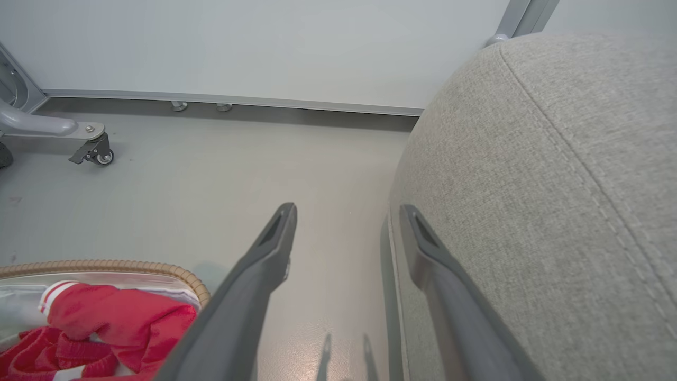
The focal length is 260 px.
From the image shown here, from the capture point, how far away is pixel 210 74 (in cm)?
52.2

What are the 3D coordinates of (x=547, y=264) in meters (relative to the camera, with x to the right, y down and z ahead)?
(0.094, 0.033, 0.114)

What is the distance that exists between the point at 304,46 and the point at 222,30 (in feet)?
0.487

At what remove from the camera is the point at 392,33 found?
0.446m

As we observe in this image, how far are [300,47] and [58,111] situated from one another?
26.52 inches

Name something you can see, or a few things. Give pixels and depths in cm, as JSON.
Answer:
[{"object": "clothing", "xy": [116, 317], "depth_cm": 23.6}]

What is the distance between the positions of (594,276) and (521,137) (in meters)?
0.081

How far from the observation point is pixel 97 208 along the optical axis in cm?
47.1

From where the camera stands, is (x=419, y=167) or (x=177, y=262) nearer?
(x=419, y=167)

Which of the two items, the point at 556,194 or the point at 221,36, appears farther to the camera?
the point at 221,36

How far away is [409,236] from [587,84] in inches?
5.78

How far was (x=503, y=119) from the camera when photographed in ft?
0.530

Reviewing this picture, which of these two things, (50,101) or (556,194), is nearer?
(556,194)

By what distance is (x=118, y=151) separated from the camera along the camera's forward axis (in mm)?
561

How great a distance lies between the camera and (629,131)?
0.117m

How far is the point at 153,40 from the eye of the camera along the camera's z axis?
0.470 meters

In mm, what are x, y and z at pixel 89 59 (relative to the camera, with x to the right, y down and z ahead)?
(-505, -265, 498)

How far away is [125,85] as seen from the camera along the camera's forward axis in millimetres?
547
